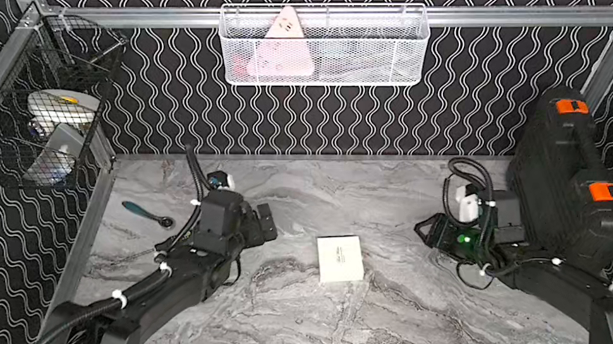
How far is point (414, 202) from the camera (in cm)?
115.5
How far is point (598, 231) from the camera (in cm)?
76.8
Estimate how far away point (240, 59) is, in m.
0.892
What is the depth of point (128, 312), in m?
0.508
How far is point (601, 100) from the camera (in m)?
1.087
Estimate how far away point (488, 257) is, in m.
0.728
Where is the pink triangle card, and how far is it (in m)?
(285, 50), 0.879 m
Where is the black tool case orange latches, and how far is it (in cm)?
(577, 209), 81.4 cm
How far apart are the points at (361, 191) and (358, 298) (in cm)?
29.5
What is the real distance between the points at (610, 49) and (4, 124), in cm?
123.9
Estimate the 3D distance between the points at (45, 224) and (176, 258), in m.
0.505
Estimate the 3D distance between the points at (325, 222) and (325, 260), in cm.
12.9
